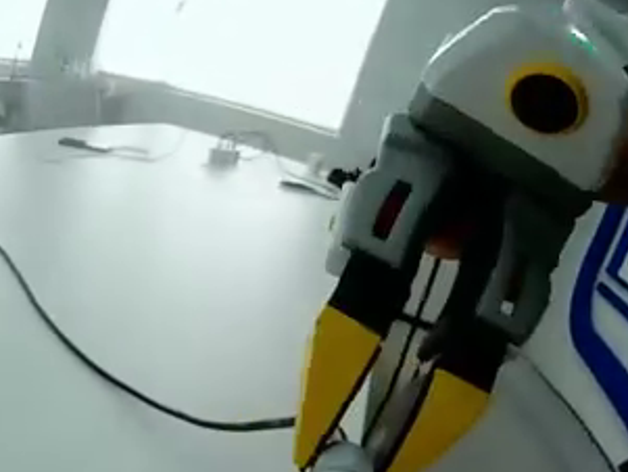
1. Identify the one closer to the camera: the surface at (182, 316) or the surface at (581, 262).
The surface at (182, 316)
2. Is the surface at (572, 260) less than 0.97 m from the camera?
No
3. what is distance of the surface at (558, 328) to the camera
2.14 m
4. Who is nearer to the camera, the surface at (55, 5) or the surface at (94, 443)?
The surface at (94, 443)
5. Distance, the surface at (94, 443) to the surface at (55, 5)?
3.59 m
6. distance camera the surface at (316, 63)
2.43 m
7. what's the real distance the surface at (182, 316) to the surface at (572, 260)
2.29 m
